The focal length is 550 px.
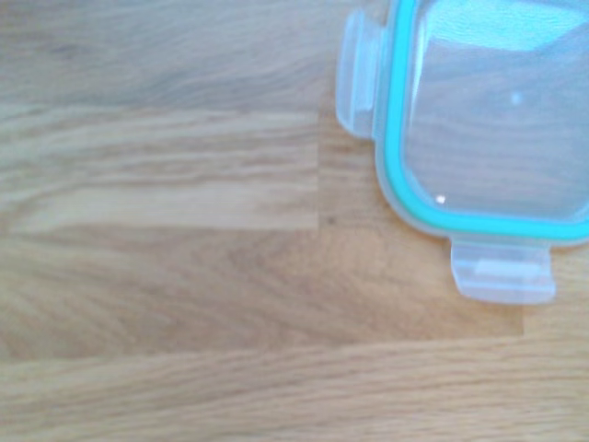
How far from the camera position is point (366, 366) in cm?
25.2

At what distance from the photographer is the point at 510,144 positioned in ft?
0.878

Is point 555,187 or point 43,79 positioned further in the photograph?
point 555,187

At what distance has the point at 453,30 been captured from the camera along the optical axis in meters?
0.264

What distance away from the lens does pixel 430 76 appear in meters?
0.261

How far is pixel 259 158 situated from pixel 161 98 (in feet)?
0.161

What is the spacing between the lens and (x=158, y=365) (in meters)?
0.236

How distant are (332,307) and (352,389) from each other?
38mm

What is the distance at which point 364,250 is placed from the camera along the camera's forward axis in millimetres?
254

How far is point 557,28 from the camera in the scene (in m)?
0.273

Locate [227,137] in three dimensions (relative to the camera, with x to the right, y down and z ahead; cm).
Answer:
(-3.3, -3.8, 24.5)

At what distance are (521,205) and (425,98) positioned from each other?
7.0 cm

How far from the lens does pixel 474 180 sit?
264 millimetres

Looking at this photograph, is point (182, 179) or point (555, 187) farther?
point (555, 187)

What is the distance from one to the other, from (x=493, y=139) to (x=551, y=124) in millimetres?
31

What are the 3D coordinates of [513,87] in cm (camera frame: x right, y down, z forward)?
(10.2, -6.6, 26.9)

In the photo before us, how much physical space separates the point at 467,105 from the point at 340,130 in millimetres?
63

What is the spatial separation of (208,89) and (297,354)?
0.406 ft

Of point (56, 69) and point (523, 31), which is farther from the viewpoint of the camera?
point (523, 31)

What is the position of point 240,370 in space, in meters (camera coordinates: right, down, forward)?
(-0.027, 0.064, 0.242)

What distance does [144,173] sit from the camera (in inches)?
9.37
